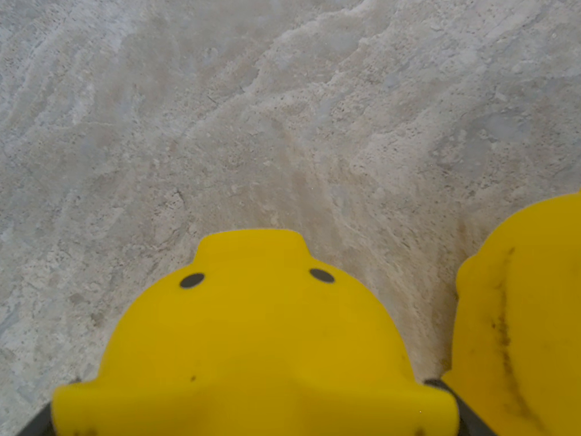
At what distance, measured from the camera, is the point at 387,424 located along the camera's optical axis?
7.5 cm

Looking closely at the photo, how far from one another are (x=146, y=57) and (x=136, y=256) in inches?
3.78

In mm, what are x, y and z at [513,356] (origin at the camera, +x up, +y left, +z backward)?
(-37, -65, -124)

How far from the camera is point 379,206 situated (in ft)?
0.632

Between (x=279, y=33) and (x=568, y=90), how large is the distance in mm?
153

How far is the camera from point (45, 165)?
0.586 feet

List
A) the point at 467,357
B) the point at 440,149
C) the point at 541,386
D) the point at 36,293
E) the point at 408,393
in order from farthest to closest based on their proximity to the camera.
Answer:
the point at 440,149
the point at 36,293
the point at 467,357
the point at 541,386
the point at 408,393

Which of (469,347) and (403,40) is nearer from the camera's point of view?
(469,347)

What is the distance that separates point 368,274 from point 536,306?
0.251ft

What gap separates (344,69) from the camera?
0.198 meters

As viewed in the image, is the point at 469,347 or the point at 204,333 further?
the point at 469,347

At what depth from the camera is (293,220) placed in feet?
0.616

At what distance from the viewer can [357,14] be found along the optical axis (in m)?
0.201

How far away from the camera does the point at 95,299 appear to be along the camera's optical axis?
0.576 feet

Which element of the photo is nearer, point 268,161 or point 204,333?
point 204,333

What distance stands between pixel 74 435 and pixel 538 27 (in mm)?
258

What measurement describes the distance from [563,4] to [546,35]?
0.83 inches

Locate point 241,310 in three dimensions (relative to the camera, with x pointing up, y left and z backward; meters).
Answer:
(-0.020, 0.012, -0.092)

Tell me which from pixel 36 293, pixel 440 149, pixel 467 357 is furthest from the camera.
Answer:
pixel 440 149

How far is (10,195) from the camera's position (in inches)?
6.92

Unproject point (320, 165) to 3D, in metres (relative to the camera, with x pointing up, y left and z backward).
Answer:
(0.025, -0.014, -0.192)

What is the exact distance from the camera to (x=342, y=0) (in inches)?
7.93

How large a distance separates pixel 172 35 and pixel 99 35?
3.8cm
